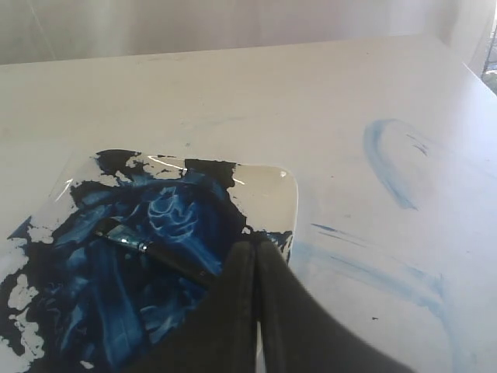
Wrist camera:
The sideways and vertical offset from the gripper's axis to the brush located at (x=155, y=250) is 7.5 cm left and 9.7 cm down.
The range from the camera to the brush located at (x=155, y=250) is 31.3 cm.
